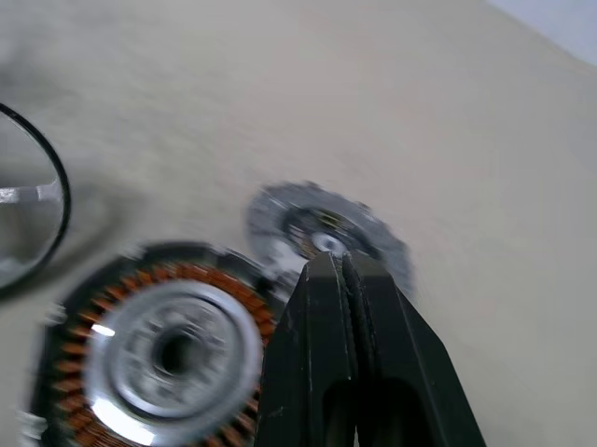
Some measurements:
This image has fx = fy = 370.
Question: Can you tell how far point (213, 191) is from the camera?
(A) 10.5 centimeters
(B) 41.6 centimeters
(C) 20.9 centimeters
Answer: C

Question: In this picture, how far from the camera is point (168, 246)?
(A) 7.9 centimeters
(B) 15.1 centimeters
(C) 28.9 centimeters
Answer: B

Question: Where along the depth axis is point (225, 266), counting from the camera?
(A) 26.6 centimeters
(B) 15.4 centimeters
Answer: B

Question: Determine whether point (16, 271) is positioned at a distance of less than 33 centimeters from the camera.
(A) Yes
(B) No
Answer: A

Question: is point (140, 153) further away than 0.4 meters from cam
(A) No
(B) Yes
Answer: A

